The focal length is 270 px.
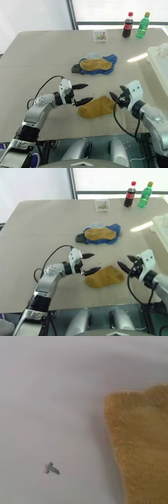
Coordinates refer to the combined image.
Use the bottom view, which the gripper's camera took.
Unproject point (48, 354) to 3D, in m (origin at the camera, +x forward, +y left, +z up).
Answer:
(0.262, 0.035, 0.065)

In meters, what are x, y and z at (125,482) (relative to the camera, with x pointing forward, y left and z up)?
(0.155, -0.022, -0.034)

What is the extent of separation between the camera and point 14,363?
24.5cm

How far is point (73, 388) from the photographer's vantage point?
22.4 centimetres

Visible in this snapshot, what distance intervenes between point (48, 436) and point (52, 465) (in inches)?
0.95

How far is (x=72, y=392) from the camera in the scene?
220 mm

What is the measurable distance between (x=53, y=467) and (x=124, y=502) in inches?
1.76

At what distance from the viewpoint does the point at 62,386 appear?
8.84 inches

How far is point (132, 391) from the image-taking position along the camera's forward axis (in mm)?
214

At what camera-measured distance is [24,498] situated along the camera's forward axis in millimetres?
148

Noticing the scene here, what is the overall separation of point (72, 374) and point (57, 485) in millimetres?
114

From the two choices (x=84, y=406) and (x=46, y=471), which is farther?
(x=84, y=406)

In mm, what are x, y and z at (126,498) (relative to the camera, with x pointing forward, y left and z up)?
(151, -22, -42)

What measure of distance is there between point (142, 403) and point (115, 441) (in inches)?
1.79

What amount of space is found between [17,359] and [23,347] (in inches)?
0.99

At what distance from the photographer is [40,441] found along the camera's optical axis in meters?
0.179

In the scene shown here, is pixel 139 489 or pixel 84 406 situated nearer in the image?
pixel 139 489

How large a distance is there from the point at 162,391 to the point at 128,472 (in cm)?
8.7

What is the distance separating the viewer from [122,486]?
6.25 inches

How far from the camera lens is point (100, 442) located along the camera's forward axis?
0.184 metres
